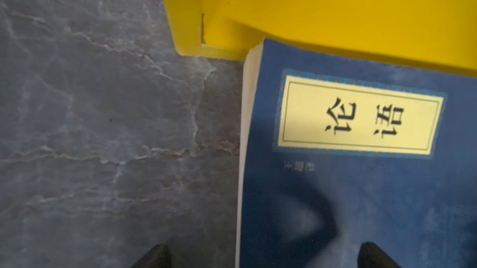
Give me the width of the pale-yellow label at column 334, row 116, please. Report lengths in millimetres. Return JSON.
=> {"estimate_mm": 30}
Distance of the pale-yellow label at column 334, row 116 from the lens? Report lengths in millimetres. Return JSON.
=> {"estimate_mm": 99}
